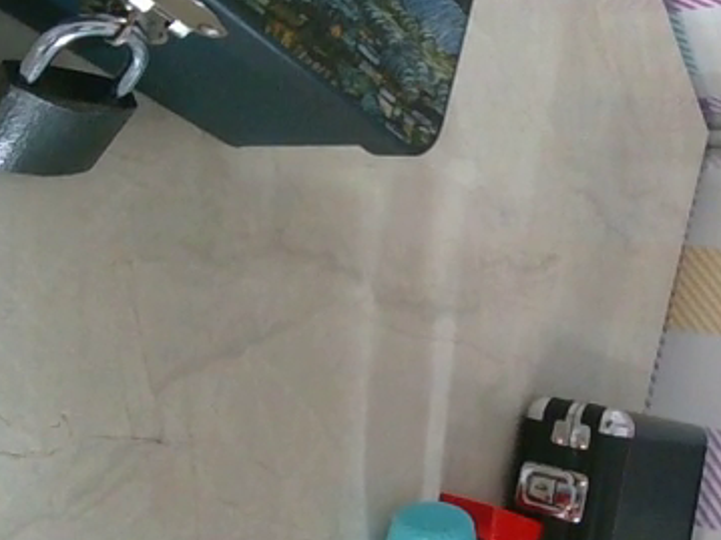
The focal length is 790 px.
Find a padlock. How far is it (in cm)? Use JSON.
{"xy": [43, 119], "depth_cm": 18.1}
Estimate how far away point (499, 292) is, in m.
0.434
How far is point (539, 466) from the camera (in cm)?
45.1
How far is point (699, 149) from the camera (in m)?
0.730
